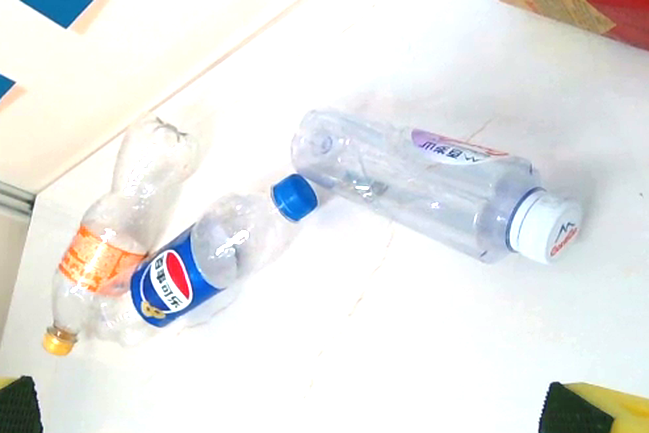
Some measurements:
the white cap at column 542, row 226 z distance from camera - 230 mm
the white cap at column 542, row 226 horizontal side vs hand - right
